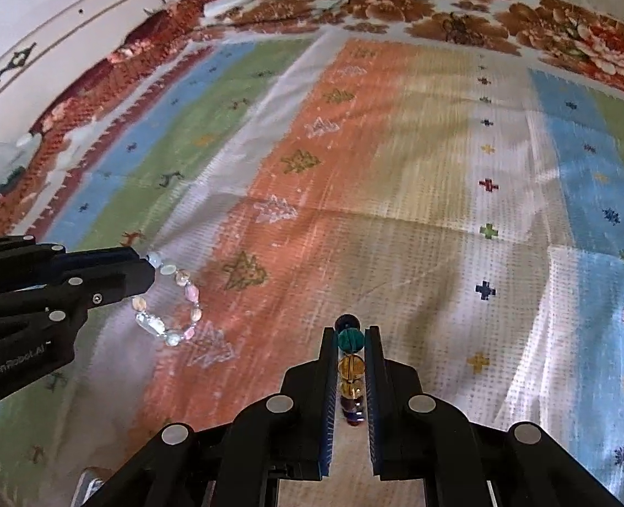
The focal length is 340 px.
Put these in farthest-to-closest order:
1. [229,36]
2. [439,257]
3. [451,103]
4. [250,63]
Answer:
[229,36] → [250,63] → [451,103] → [439,257]

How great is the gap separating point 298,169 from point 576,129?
36.5 cm

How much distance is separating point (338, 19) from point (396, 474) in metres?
0.768

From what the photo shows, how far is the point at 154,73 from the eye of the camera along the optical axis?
59.6 centimetres

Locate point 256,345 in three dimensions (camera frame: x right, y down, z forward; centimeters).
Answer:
(-4.1, 6.7, 23.9)

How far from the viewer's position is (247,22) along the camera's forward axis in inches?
26.45

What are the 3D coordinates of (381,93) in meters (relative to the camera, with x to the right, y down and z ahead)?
(0.086, -0.210, 0.402)

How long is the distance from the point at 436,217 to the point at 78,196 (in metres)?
0.457

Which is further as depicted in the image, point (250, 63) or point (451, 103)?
point (250, 63)

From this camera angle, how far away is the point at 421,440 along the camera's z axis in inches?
2.65

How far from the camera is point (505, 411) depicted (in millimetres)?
178

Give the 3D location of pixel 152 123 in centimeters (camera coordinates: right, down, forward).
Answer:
(-25.2, -19.8, 45.8)

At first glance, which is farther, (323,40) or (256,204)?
(323,40)

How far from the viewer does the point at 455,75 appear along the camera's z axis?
414mm

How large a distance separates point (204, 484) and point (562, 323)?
25.3 cm

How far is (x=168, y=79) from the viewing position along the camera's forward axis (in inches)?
21.88

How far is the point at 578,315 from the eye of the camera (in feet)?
0.655

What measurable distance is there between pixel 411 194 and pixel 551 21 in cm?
66.1

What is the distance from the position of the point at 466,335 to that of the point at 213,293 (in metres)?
0.198

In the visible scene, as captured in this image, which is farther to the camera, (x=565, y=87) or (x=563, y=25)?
(x=563, y=25)

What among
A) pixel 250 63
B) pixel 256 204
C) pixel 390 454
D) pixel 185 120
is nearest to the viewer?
pixel 390 454

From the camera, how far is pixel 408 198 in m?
0.291

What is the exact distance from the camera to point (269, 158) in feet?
1.172
